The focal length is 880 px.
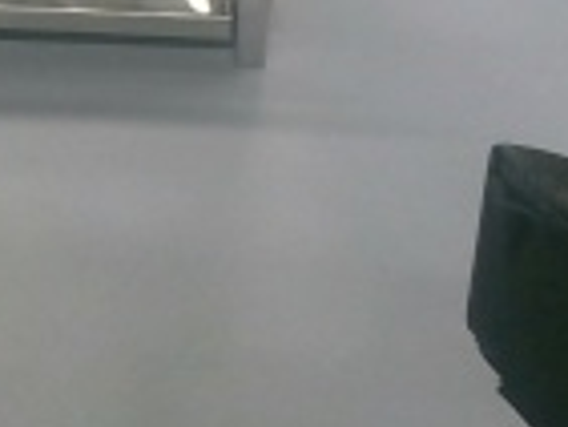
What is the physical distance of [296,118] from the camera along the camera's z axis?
0.176 m

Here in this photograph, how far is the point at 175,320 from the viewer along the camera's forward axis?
0.484 ft

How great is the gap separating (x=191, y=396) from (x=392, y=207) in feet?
0.171

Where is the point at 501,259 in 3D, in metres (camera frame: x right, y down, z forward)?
(0.023, 0.005, 0.100)

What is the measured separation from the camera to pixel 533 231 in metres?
0.095

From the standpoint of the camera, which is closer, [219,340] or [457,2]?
[219,340]

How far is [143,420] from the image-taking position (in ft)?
0.449

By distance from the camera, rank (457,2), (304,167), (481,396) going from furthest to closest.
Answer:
(457,2), (304,167), (481,396)

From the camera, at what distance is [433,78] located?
0.185 metres

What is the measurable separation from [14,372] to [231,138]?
62 mm

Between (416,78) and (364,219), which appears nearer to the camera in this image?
(364,219)

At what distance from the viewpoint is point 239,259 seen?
0.511ft

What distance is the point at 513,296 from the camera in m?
0.098

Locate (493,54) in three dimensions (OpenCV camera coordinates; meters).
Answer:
(0.043, -0.033, 0.191)

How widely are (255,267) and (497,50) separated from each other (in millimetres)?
75

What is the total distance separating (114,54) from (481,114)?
75mm

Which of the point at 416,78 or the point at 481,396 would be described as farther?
the point at 416,78

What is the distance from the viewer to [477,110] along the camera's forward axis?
0.591 feet

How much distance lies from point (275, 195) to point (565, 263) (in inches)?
3.17

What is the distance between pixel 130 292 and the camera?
0.492 ft

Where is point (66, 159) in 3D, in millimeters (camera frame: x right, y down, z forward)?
(-42, -11, 165)

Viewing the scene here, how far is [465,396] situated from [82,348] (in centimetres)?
6.2

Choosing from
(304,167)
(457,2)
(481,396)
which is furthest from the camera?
(457,2)
